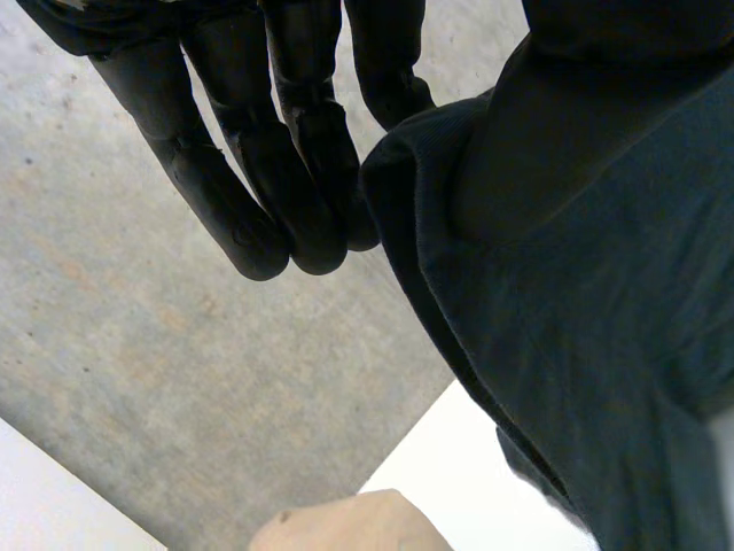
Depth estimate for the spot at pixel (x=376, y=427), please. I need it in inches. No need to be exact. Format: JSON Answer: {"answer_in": 31}
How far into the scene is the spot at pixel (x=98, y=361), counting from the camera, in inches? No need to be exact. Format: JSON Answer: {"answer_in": 27}
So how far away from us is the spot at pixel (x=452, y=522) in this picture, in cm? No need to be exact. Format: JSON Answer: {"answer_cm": 56}
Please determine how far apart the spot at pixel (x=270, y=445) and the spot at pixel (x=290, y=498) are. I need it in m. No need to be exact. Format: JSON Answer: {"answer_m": 0.10}
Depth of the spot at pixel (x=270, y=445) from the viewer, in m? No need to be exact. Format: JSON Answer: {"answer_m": 0.75}
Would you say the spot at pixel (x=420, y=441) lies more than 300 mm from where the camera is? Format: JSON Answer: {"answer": true}
